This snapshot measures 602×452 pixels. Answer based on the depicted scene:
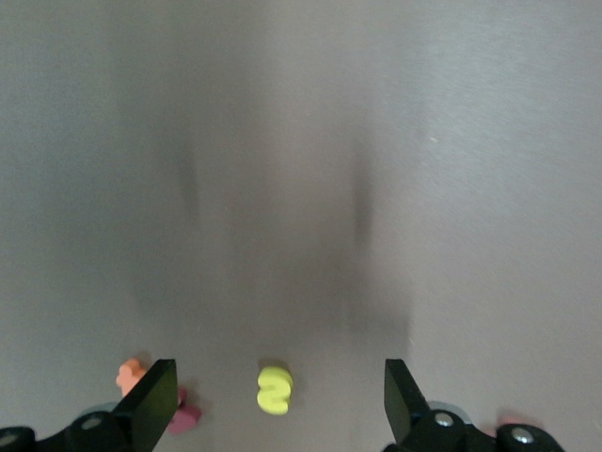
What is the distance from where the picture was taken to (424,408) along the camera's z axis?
0.375 feet

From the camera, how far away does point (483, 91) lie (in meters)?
0.166

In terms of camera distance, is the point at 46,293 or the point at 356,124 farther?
the point at 46,293

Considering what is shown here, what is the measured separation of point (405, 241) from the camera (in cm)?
18.6

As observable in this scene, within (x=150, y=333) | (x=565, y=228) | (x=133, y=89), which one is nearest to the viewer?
(x=565, y=228)

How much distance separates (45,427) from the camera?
0.258 meters

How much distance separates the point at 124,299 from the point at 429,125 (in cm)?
20.1

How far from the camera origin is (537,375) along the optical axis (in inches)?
7.42

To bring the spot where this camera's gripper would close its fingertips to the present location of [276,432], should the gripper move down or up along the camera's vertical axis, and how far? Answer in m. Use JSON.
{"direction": "down", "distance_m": 0.063}

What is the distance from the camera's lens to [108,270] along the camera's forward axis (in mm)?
221

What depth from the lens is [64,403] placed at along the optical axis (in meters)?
0.251

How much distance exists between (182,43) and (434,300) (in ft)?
0.610

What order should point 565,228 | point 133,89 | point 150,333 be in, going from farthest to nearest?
1. point 150,333
2. point 133,89
3. point 565,228

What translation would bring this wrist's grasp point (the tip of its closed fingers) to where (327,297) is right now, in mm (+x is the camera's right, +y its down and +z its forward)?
(23, -26, 36)

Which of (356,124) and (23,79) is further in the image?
(23,79)

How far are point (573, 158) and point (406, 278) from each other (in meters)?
0.094

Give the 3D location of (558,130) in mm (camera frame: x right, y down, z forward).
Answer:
(116, -45, 164)

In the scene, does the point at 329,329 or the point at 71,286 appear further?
the point at 71,286

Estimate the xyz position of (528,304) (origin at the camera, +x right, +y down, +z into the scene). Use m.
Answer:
(0.113, 0.037, 0.182)

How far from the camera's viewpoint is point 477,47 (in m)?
0.163

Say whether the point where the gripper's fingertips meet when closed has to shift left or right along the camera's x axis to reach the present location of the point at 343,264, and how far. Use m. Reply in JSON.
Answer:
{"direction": "right", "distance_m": 0.032}

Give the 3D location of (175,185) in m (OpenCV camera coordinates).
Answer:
(-0.071, -0.025, 0.202)

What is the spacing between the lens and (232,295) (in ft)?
0.689

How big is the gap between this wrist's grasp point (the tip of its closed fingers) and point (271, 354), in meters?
0.051

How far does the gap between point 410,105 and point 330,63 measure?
0.043 m

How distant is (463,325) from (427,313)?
0.019m

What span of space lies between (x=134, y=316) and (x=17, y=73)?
154 mm
